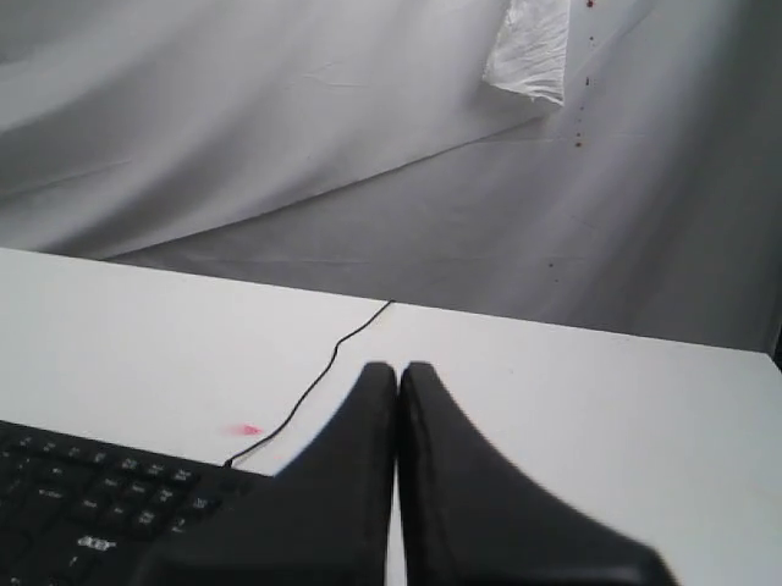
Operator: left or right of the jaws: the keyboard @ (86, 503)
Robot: left
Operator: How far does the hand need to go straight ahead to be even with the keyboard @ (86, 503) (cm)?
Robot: approximately 18.2cm
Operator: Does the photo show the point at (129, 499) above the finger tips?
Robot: no
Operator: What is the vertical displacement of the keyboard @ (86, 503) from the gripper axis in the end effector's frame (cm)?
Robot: down 17.5cm
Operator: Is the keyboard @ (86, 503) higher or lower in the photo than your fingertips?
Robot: lower
